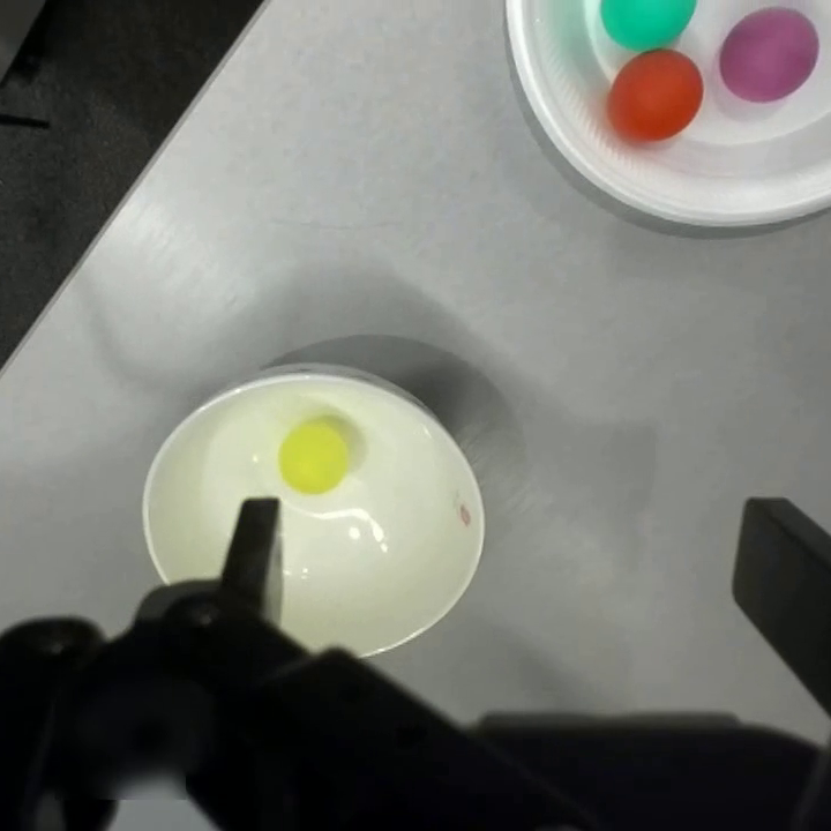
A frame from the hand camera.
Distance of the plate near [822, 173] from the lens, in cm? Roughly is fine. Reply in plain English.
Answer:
Looking through the camera, the plate near [822, 173] is about 40 centimeters away.
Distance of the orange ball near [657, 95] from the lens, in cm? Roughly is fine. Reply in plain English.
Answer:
Looking through the camera, the orange ball near [657, 95] is about 37 centimeters away.
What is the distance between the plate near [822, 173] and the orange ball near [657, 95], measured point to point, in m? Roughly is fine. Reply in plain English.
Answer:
Going straight from the plate near [822, 173] to the orange ball near [657, 95] covers 0.09 meters.
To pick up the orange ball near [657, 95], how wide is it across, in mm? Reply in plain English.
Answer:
The real-world width of the orange ball near [657, 95] is close to 40 millimeters.
